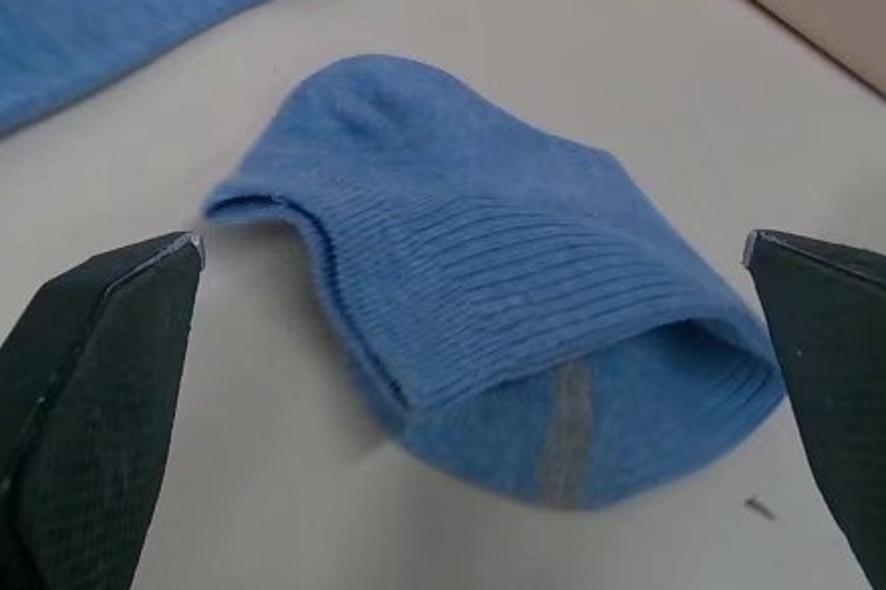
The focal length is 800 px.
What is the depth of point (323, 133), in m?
0.189
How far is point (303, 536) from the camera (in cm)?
12.7
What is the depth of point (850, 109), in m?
0.344
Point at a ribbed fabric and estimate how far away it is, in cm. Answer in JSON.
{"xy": [492, 258], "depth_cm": 16.3}
